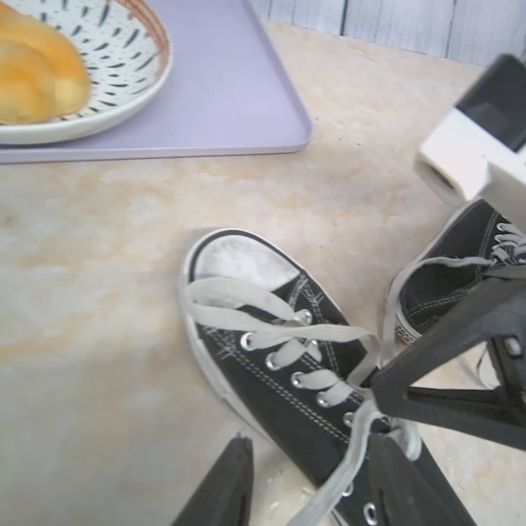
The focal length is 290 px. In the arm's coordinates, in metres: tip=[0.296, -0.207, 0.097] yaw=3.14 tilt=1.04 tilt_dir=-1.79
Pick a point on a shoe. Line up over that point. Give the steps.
Shoe: pixel (286, 360)
Spot straight below the gripper: (252, 453)
Gap right in the picture ≈ 0.008 m
Gap up in the picture ≈ 0.039 m
Picture right, in the arm's axes = (cos(yaw), sin(yaw)) = (cos(3.14), sin(3.14)) = (-1.000, 0.002)
Picture up, in the arm's axes = (-sin(yaw), cos(yaw)) = (-0.002, -1.000)
Move = gap right × picture right + gap up × picture up = 0.008 × (-1.000, 0.002) + 0.039 × (-0.002, -1.000) = (-0.008, -0.039) m
Target = tip + move = (0.296, -0.207) + (-0.008, -0.039) = (0.288, -0.246) m
Distance to move = √((-0.008)² + (-0.039)²) = 0.040 m
Lined up before moving (within 0.02 m)? 0.040 ≥ 0.02, so no
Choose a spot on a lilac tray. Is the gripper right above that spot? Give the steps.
Lilac tray: pixel (227, 106)
Spot straight below the gripper: (252, 453)
Gap right in the picture ≈ -0.046 m
Gap up in the picture ≈ 0.264 m
Picture right, in the arm's axes = (cos(yaw), sin(yaw)) = (cos(3.14), sin(3.14)) = (-1.000, 0.002)
Picture up, in the arm's axes = (-sin(yaw), cos(yaw)) = (-0.002, -1.000)
Move = gap right × picture right + gap up × picture up = -0.046 × (-1.000, 0.002) + 0.264 × (-0.002, -1.000) = (0.045, -0.264) m
Target = tip + move = (0.296, -0.207) + (0.045, -0.264) = (0.341, -0.471) m
Distance to move = √(0.045² + (-0.264)²) = 0.268 m
Lined up (within 0.02 m)? 0.268 ≥ 0.02, so no
